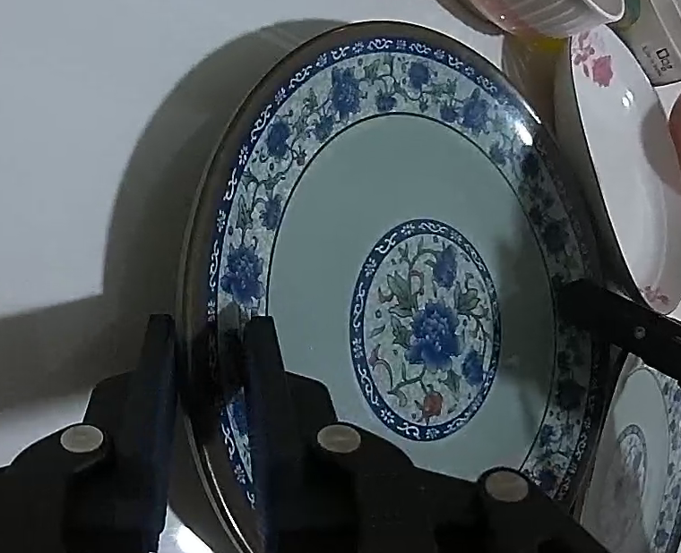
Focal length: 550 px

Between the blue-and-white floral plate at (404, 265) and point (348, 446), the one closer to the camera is point (348, 446).
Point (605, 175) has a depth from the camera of 307 mm.
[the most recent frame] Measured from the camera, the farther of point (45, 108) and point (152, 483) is point (45, 108).
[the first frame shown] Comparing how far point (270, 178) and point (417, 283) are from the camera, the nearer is point (270, 178).
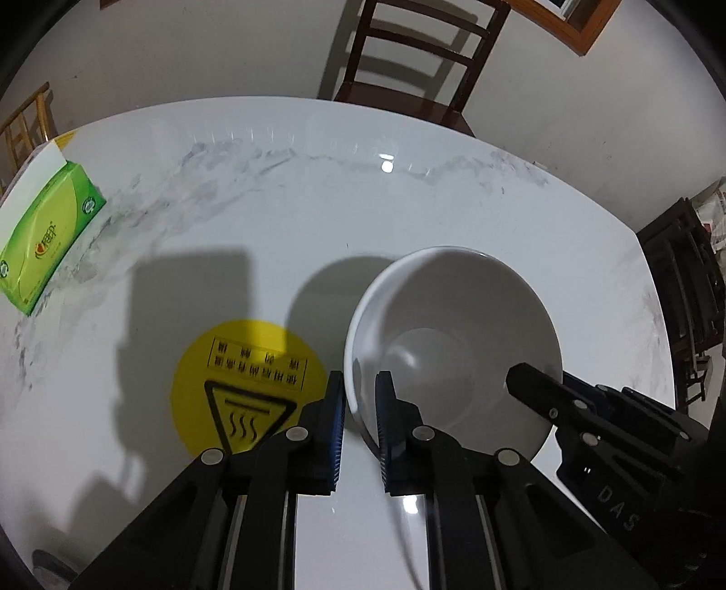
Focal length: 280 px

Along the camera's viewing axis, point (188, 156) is 197 mm out.
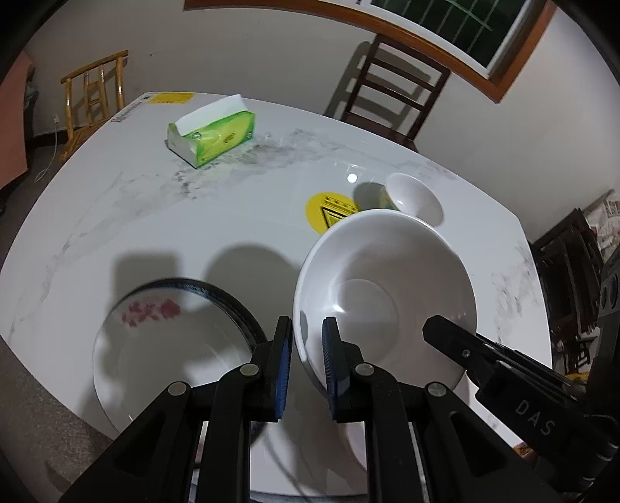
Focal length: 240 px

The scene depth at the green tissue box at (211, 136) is 311 mm.
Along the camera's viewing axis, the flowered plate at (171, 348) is 204 mm out.
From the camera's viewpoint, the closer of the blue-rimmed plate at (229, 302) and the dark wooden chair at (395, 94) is the blue-rimmed plate.
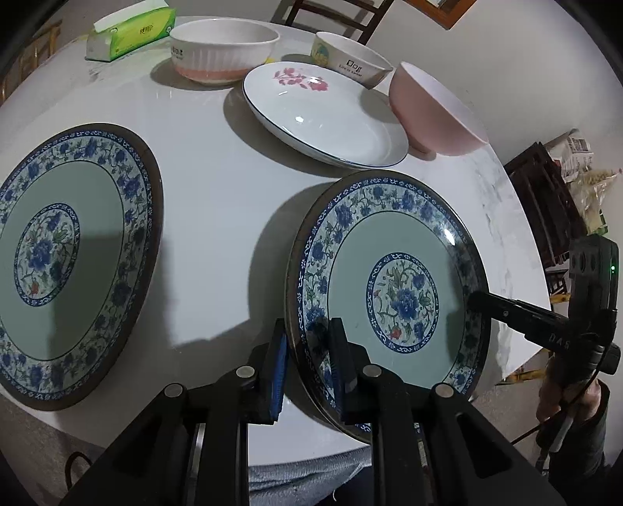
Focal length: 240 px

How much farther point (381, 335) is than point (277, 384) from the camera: 69 mm.
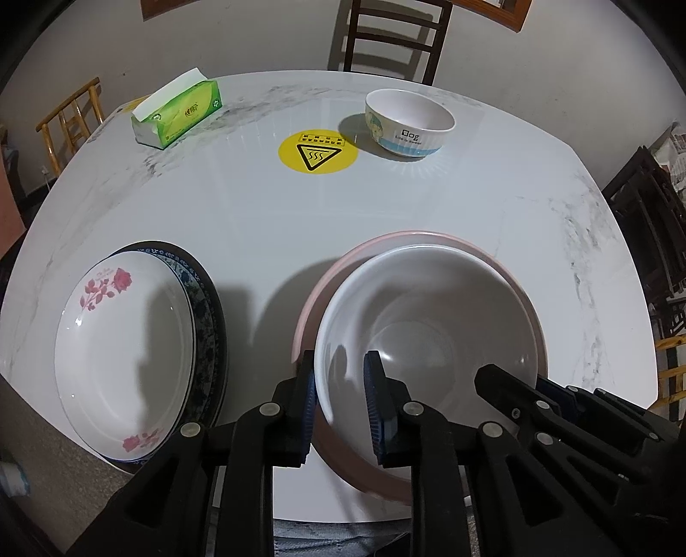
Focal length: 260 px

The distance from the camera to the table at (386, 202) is 263 mm.
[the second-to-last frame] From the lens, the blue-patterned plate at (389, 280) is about 161 mm away.
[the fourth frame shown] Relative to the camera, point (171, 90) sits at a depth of 163 mm.
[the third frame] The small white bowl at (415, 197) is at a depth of 379 mm.
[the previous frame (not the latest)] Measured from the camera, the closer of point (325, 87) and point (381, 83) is point (325, 87).
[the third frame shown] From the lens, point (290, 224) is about 326 mm away.
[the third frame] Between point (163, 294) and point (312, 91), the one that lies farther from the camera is point (312, 91).
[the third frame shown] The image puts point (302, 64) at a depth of 772 mm.
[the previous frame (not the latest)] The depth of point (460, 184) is 290 mm.
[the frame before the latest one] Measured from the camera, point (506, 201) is 386 mm away.
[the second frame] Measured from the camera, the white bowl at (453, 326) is 165 mm away.
